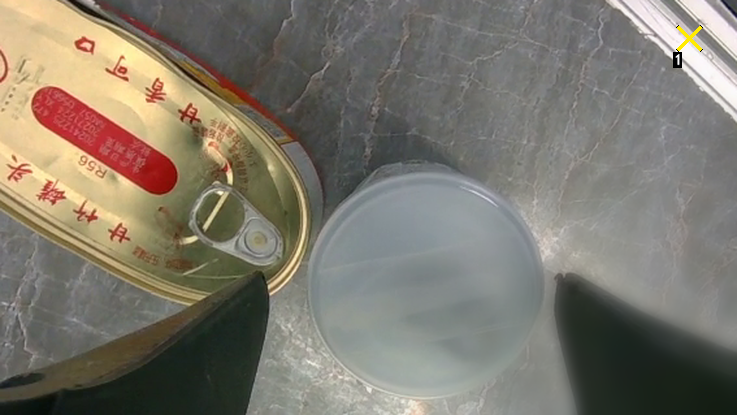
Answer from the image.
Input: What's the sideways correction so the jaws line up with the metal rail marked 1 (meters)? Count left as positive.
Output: -0.11
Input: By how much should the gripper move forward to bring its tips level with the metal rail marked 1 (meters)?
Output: 0.11
